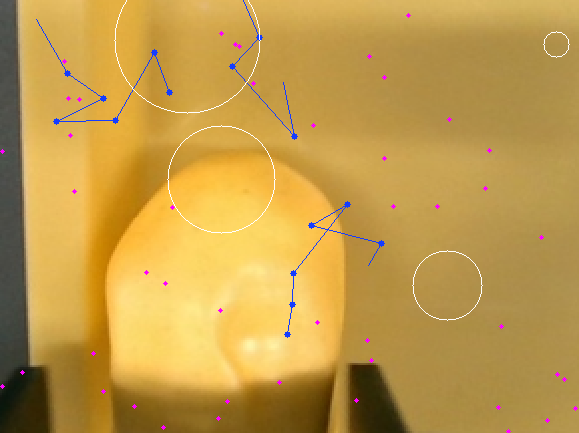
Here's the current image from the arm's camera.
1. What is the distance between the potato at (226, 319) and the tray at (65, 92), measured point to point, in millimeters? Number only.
60
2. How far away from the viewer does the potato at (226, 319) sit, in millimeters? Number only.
144
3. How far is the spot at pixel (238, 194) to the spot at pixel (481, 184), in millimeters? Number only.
74
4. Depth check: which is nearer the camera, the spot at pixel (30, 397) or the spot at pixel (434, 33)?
spot at pixel (30, 397)
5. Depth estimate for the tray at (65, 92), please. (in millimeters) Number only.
141
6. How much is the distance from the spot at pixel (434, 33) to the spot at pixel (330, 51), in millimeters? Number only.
27
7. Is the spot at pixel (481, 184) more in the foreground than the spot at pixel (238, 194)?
nope
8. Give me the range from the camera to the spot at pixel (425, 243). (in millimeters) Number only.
192
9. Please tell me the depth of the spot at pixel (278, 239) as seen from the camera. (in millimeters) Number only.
149
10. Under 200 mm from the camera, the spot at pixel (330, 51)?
yep
